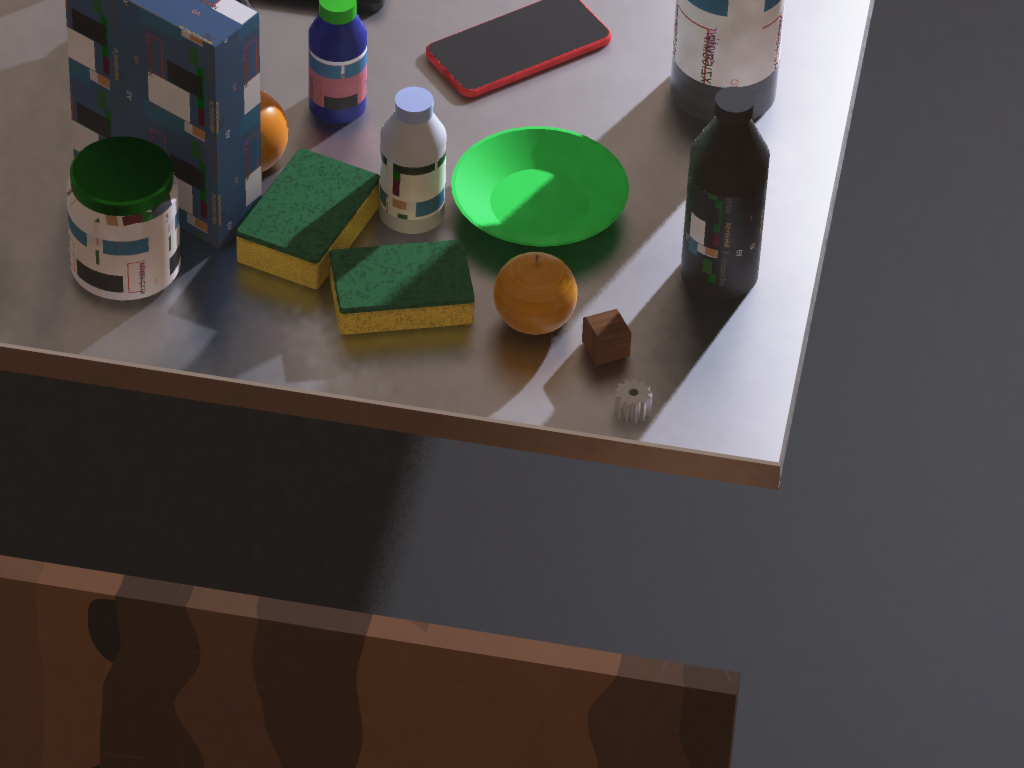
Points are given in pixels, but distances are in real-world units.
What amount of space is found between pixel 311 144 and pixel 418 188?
0.471 ft

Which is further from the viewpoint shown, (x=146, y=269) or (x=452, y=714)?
(x=146, y=269)

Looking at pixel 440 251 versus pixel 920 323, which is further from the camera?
pixel 920 323

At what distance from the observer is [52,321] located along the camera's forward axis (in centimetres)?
337.8

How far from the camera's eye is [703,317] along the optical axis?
11.167ft

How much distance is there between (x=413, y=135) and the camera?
3.398 metres

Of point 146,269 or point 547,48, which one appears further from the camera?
point 547,48

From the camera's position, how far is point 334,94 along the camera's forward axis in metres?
3.529

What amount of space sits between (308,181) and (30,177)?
229mm

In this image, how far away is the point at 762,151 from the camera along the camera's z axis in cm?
333.8

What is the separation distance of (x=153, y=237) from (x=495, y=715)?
0.568 metres

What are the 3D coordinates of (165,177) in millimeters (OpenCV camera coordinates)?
(-266, -158, 3343)

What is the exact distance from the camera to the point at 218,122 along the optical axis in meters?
3.349

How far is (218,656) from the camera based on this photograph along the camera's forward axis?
9.815ft

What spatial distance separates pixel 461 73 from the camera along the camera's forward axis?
3587 mm

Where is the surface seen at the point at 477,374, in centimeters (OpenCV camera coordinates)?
(-2.7, -0.7, 335.1)

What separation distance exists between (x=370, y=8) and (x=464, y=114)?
14.9cm
